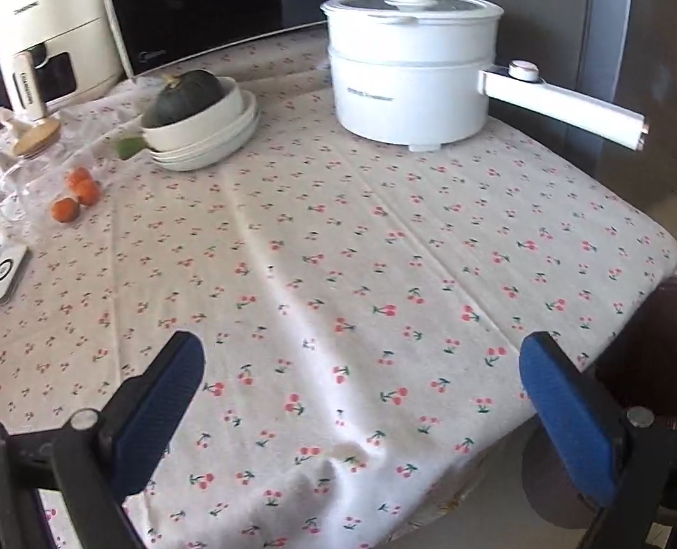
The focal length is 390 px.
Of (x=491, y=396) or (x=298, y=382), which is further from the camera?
(x=298, y=382)

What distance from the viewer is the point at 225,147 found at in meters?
0.473

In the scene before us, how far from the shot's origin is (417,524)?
13.67 inches

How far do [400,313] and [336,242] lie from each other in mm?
102

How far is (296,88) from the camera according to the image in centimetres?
60.5

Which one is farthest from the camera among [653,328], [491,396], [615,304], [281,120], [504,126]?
[281,120]

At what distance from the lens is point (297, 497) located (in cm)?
22.2

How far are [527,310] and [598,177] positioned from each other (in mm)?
398

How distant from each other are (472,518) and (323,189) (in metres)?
0.476

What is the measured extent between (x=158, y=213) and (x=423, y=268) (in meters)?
0.320

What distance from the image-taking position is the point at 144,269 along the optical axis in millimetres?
381

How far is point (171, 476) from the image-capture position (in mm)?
238

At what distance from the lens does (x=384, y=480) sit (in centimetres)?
22.0

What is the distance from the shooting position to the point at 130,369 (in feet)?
0.989

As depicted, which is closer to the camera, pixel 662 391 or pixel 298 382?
pixel 298 382

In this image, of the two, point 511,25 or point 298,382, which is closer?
point 298,382

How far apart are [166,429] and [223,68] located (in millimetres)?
591

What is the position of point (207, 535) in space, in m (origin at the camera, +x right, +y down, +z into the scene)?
(-0.086, 0.172, 0.204)

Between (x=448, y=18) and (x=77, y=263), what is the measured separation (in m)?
0.503

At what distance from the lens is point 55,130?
39.4 cm

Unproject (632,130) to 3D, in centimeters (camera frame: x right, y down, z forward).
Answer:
(30.9, -14.3, 30.6)

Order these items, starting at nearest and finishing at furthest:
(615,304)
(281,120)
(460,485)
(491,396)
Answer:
(491,396), (615,304), (460,485), (281,120)

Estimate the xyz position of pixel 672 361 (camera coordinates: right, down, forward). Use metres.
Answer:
(0.414, 0.126, 0.351)
